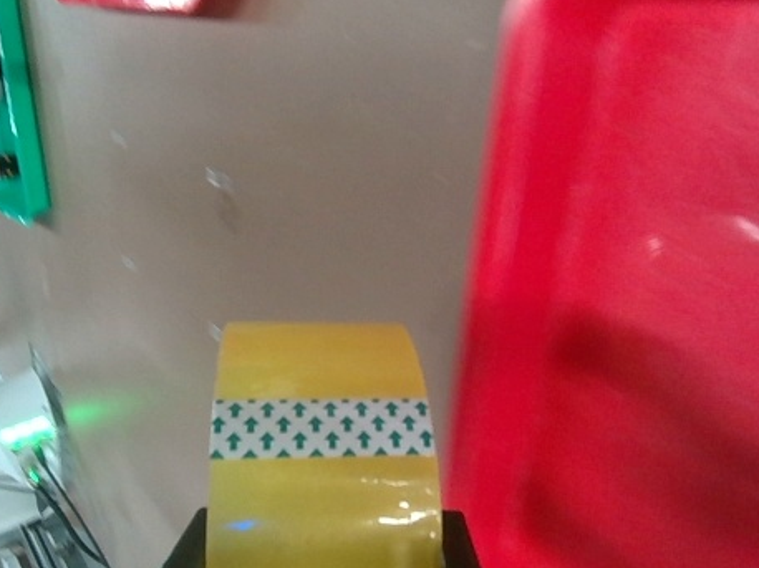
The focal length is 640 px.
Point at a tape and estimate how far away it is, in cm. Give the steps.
Pixel: (323, 514)
Edges: (209, 515), (439, 515)
Apparent span = 439 - 209 = 230 px
Actual span ~ 5.1 cm
Depth = focal length * actual span / apparent span = 640 * 5.1 / 230 = 14.2 cm
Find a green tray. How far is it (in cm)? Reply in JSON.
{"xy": [20, 143], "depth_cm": 83.7}
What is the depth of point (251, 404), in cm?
15.6
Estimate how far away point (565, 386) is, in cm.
26.9
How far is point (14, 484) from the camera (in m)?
1.150
